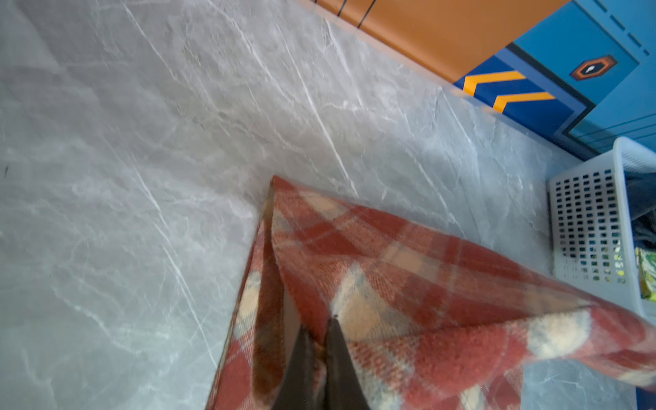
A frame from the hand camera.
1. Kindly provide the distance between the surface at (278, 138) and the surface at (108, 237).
~0.181 m
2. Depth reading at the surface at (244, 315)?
~0.228 m
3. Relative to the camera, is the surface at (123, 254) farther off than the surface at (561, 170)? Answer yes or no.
No
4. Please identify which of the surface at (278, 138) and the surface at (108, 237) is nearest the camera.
The surface at (108, 237)
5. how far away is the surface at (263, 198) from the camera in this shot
~0.253 m
